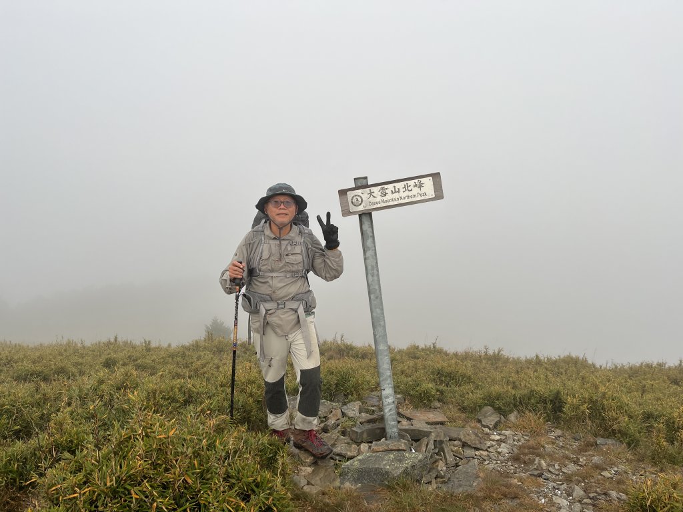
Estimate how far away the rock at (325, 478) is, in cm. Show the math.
Opposite edges: (306, 477), (339, 477)
Physical size: about 37.1 cm
Size in pixels = 339 - 306 = 33 px
Focal length: about 410 px
Depth = focal length * physical size / size in pixels = 410 * 37.1 / 33 = 460.9 cm
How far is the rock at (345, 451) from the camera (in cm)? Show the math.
Opposite edges: (332, 451), (358, 452)
Physical size: about 34.9 cm
Size in pixels = sqrt((358 - 332)^2 + (452 - 451)^2) = 26 px
Depth = focal length * physical size / size in pixels = 410 * 34.9 / 26 = 550.3 cm
